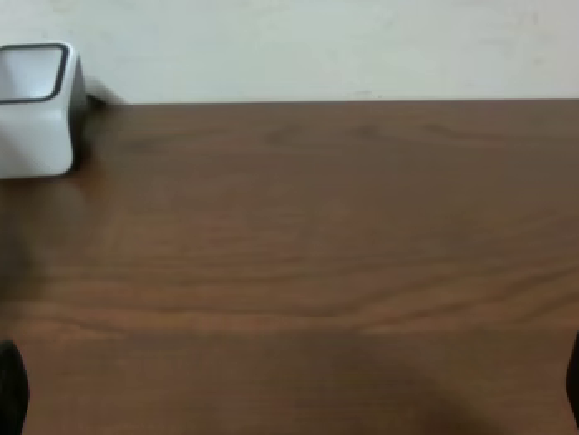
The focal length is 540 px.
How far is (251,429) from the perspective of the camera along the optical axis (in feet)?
0.886

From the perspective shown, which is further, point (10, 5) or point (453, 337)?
point (10, 5)

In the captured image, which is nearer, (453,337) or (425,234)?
(453,337)

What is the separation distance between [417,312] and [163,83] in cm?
40.0

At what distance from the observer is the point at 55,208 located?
0.434 meters

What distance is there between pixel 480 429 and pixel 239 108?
1.377ft

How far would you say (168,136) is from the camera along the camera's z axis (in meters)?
0.535

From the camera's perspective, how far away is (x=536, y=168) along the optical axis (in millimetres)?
477

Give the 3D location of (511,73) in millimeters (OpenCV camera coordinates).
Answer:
(250, -161, 595)

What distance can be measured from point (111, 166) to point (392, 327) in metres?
0.299

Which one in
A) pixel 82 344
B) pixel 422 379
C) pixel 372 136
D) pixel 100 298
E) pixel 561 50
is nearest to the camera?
pixel 422 379

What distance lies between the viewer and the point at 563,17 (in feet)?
1.841

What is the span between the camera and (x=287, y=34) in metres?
0.566

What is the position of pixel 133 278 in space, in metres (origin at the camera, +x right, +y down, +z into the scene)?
(-0.105, 0.040, 0.364)

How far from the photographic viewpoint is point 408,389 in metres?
0.288

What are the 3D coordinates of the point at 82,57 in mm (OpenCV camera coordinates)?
(-226, -175, 576)

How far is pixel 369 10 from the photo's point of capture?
21.82 inches

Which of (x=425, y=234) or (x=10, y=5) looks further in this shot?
(x=10, y=5)

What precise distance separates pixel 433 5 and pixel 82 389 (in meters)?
0.485

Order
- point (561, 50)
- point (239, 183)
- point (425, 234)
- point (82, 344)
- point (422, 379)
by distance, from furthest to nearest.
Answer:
point (561, 50) → point (239, 183) → point (425, 234) → point (82, 344) → point (422, 379)

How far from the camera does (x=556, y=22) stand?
564 millimetres

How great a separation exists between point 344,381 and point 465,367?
6.7 centimetres

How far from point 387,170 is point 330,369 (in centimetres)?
22.6
